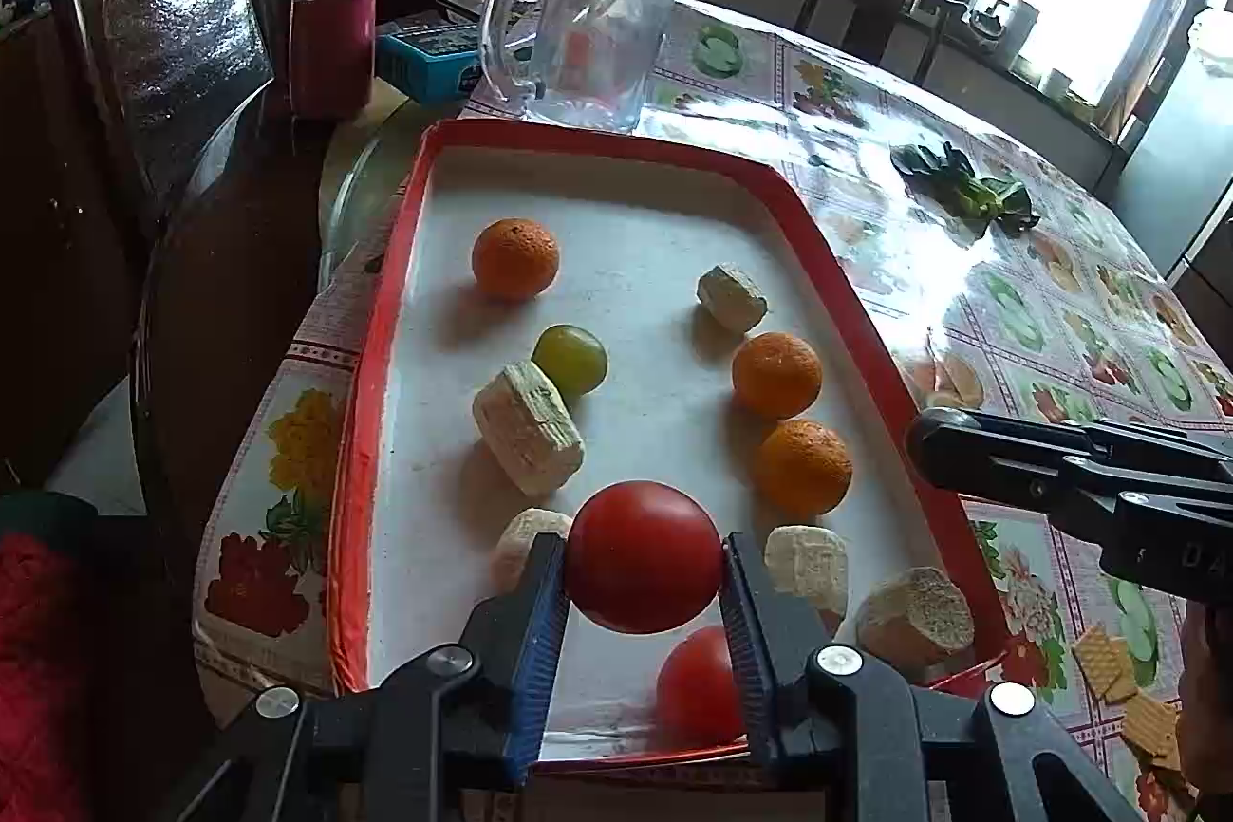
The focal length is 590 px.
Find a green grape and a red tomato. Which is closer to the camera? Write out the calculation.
Green grape: at (568, 352), depth ≈ 20.6 cm
Red tomato: at (642, 549), depth ≈ 10.7 cm
Compare the depths: 10.7 < 20.6
Closer: red tomato
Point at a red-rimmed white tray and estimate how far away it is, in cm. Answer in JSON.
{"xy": [642, 214], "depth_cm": 31.3}
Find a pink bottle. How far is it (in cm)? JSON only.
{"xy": [330, 52], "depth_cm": 33.8}
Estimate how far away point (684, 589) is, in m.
0.107
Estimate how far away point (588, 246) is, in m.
0.282
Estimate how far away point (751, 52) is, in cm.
49.2
